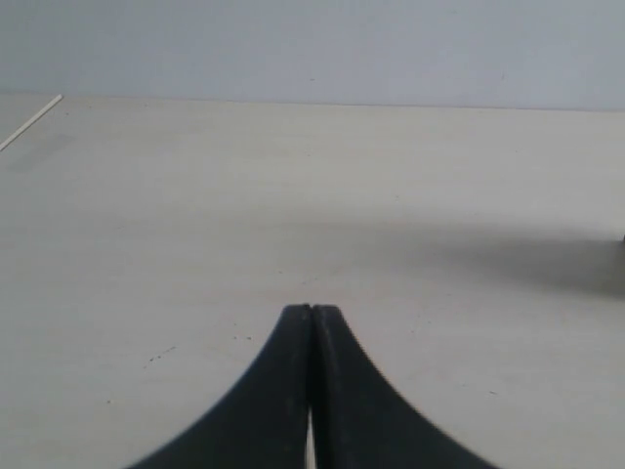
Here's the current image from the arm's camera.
pixel column 258, row 253 depth (from camera)	409 millimetres
camera range to pixel column 172, row 390	303 millimetres
farthest of pixel column 535, row 177 and pixel column 87, row 238	pixel column 535, row 177
pixel column 215, row 227 / pixel column 535, row 177 distance	340 millimetres
pixel column 467, row 26 depth beyond pixel column 215, row 227	168 millimetres
measured distance pixel column 258, row 253 to pixel column 563, row 225	282 millimetres
depth of pixel column 563, row 225	448 millimetres
pixel column 87, row 238 → pixel column 172, row 390 length	185 millimetres
